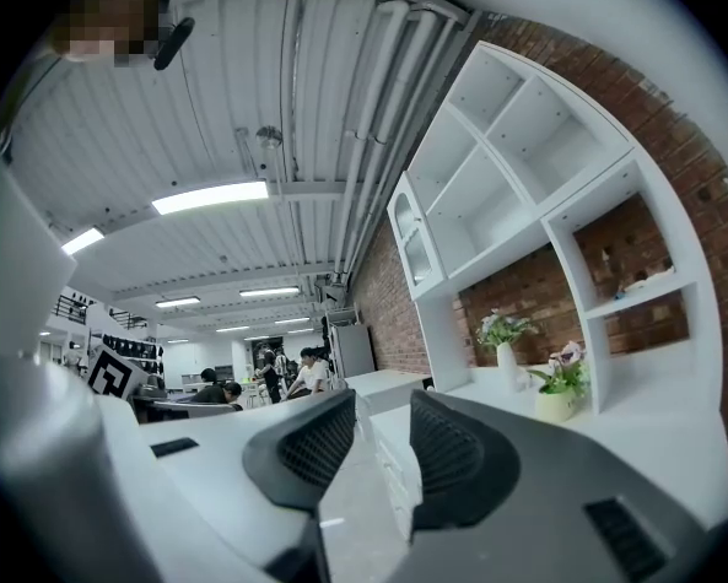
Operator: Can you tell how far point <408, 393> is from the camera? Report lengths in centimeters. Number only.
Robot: 125.7
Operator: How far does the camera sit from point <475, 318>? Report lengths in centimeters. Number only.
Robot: 90.3
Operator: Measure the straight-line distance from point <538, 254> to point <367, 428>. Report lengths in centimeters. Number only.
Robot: 193.0
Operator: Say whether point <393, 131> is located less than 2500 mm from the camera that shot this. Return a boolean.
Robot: true
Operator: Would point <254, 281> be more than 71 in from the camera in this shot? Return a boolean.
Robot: true
